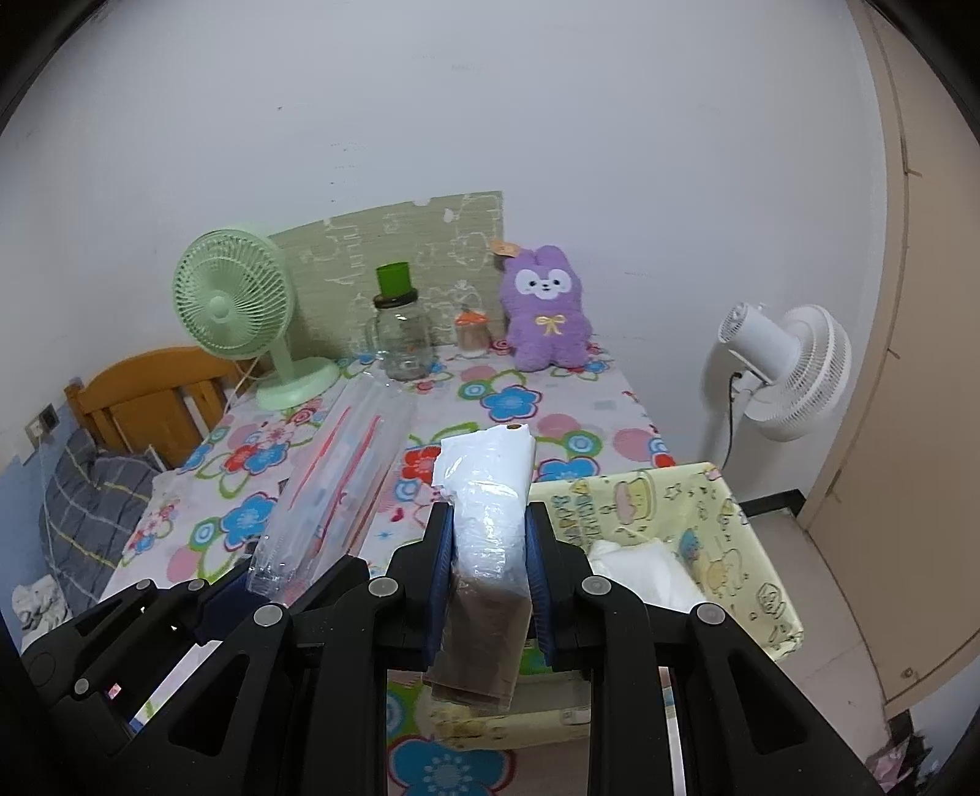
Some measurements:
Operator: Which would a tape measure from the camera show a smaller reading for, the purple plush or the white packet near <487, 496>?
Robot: the white packet
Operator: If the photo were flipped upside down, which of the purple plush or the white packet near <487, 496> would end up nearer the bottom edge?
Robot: the purple plush
